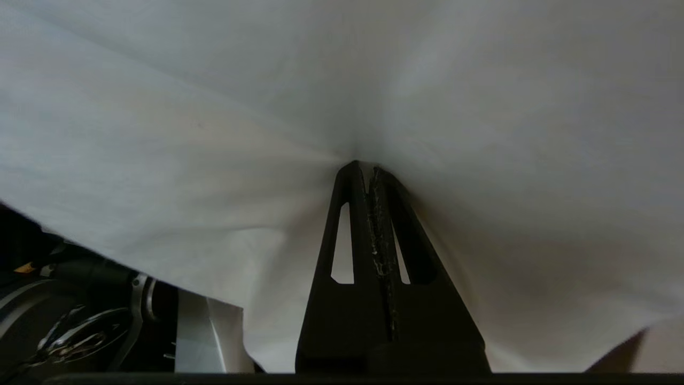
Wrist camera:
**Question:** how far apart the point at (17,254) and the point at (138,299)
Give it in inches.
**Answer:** 7.9 inches

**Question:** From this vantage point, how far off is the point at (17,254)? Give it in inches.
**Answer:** 20.6 inches

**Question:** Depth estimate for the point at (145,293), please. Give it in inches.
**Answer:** 20.3 inches

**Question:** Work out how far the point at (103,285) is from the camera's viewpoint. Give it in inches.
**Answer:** 20.1 inches

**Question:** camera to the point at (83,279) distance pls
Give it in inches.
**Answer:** 20.1 inches

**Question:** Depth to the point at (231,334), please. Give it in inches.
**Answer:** 18.3 inches

